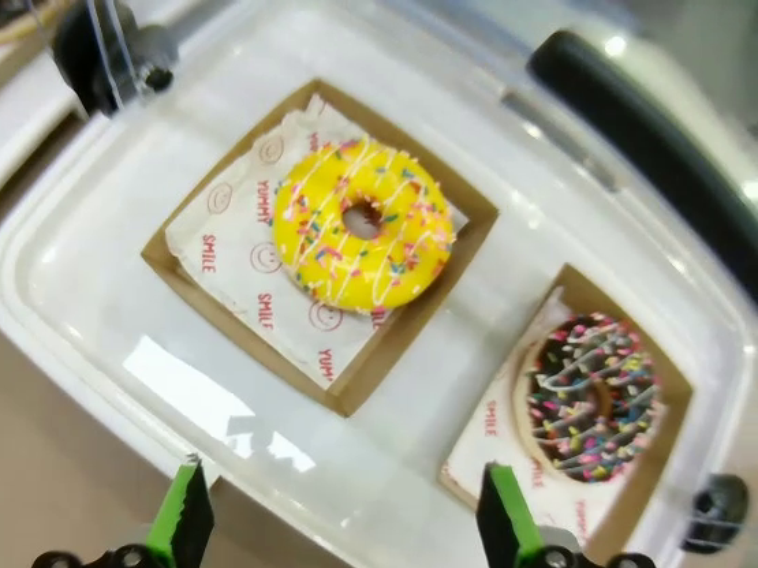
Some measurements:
Teleop here, how wide is the cardboard tray located at 368,369 so I can set the jaws (inches)? 5.3 inches.
